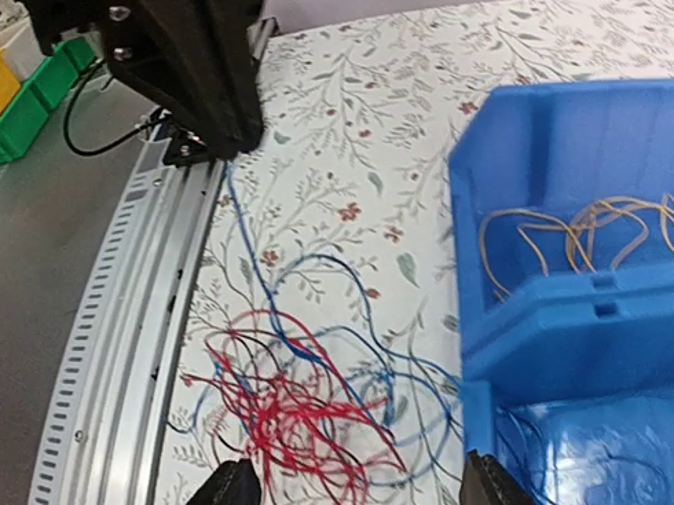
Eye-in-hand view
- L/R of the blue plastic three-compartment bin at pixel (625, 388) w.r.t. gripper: right
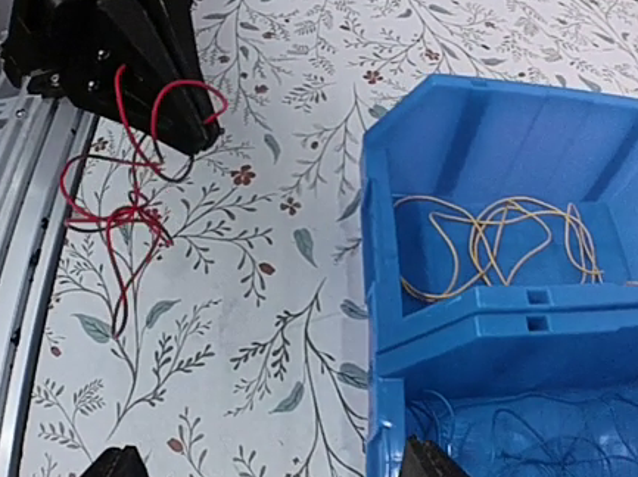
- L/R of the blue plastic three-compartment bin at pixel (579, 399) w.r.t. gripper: right
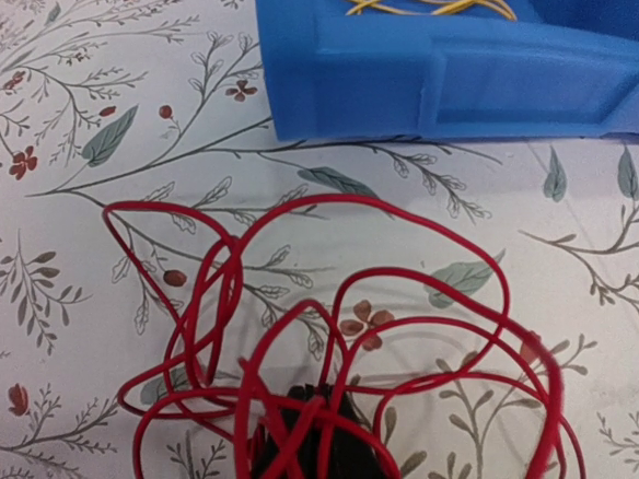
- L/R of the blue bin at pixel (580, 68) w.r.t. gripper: right
